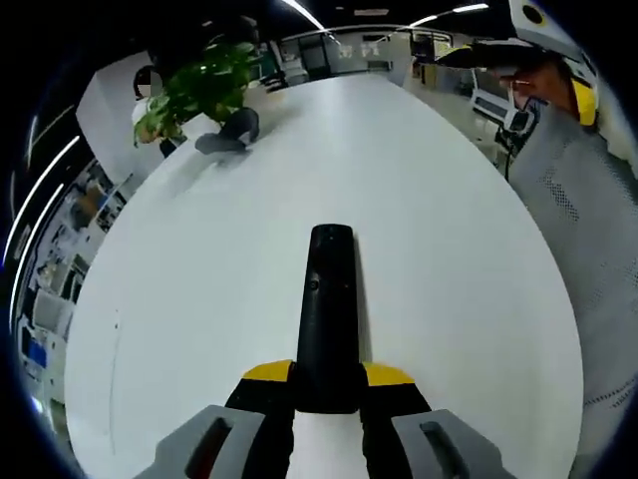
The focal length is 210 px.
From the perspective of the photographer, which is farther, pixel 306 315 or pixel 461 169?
pixel 461 169

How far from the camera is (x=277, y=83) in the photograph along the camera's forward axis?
1.26 meters

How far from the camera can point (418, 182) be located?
0.744 feet

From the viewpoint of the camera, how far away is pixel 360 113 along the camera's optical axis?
40.6cm

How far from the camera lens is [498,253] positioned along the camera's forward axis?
152 millimetres

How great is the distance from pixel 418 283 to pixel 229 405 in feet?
0.49

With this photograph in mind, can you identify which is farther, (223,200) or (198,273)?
(223,200)

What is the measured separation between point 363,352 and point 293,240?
0.13m

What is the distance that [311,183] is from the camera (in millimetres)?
262

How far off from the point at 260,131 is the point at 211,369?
510 millimetres

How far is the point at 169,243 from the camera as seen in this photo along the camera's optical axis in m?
0.26

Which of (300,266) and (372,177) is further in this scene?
(372,177)

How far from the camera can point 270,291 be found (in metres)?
0.18

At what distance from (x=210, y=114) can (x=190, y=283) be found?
415 millimetres

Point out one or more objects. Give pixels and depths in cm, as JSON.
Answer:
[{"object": "white table", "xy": [199, 289], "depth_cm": 19.8}, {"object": "black remote control", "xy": [327, 317], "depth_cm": 12.2}]

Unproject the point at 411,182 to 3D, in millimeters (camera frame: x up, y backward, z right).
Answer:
(89, -229, 98)

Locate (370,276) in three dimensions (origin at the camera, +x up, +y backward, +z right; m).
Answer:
(-0.017, -0.170, 0.033)

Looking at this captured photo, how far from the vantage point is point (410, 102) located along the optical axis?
43.5 cm
